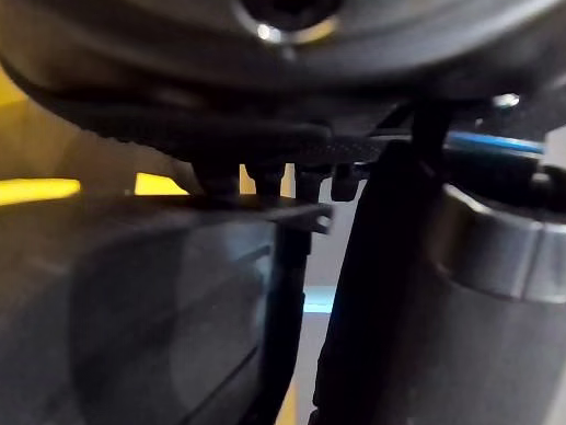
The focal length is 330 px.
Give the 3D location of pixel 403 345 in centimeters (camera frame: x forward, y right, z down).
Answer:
(5.5, 2.1, 2.3)

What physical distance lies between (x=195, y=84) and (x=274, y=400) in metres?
0.091

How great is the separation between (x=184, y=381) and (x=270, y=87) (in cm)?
6.8

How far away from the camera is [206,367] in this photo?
0.080 metres

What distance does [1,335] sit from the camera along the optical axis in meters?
0.053

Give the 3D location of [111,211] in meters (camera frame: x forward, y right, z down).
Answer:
(0.066, -0.034, 0.000)

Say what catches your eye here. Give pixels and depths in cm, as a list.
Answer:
- shell [120, 339]: 6.5 cm

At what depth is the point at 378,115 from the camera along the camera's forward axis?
0.188 feet

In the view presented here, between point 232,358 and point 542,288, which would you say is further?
point 232,358

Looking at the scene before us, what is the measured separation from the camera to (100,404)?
0.062m

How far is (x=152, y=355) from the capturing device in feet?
0.229

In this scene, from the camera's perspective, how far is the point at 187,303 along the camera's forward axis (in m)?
0.076

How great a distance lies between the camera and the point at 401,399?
0.057 m

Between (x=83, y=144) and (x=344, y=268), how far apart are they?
7.7 centimetres

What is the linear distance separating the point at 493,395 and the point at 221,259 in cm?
6.1

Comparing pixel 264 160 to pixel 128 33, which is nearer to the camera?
pixel 128 33

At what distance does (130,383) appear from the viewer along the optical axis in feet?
0.218
